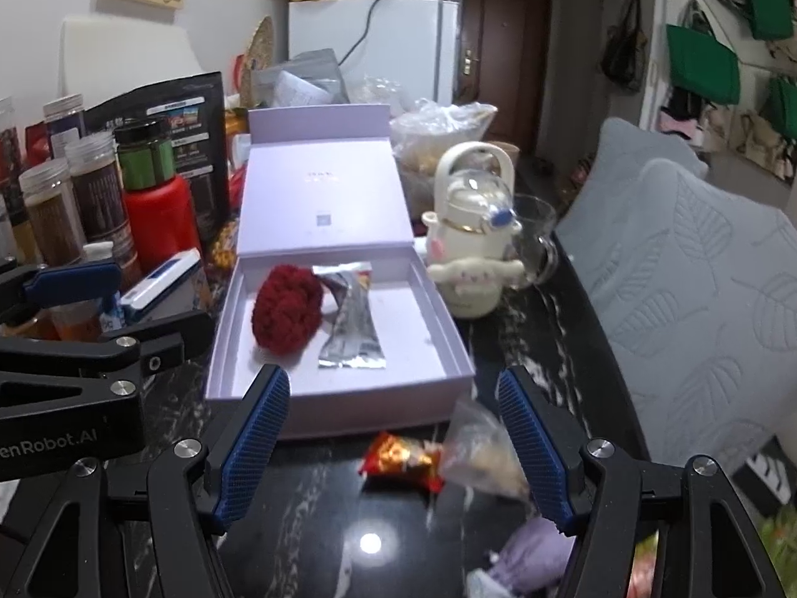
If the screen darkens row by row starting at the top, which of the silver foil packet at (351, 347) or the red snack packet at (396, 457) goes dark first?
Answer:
the silver foil packet
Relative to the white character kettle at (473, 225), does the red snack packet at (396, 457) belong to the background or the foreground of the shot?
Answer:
the foreground
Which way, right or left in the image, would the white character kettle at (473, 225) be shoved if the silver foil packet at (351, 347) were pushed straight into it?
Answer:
right
